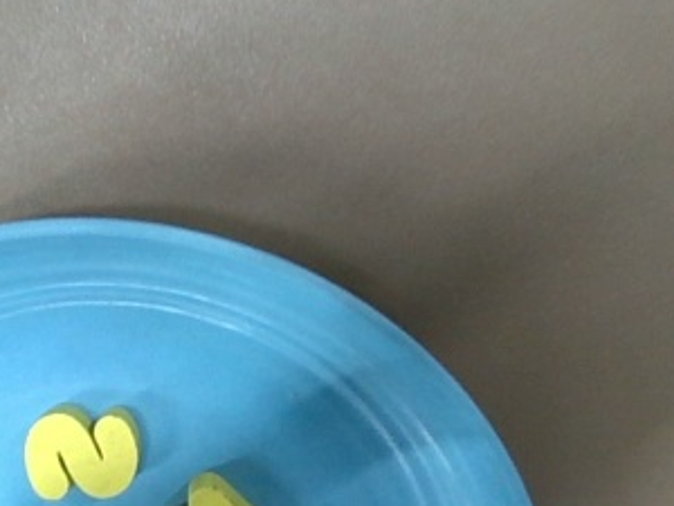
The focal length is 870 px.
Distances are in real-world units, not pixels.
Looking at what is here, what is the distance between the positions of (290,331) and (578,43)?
85 mm

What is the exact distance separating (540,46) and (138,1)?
84 mm

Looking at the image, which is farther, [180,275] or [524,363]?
[524,363]

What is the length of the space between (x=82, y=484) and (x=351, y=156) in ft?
0.299

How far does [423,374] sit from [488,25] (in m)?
0.074

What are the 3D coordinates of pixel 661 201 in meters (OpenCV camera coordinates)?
(0.070, -0.011, 0.200)

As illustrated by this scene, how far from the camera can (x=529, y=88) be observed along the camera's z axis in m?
0.192

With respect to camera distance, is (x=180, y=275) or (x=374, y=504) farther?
(x=374, y=504)

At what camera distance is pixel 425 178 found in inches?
7.59

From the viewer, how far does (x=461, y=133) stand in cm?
19.2

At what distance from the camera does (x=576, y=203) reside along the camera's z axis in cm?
19.7

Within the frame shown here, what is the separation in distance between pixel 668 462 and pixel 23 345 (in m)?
0.151

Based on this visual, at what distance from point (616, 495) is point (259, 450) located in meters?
0.087

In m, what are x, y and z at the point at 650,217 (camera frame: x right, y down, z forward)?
(0.068, -0.007, 0.200)

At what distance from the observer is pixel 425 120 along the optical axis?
191mm

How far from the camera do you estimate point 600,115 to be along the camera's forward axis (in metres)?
0.195

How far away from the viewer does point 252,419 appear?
0.190m

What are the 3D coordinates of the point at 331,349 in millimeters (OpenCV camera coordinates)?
(-1, 20, 181)

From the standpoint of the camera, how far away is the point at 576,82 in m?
0.193

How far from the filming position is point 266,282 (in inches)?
6.75

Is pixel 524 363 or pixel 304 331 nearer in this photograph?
pixel 304 331
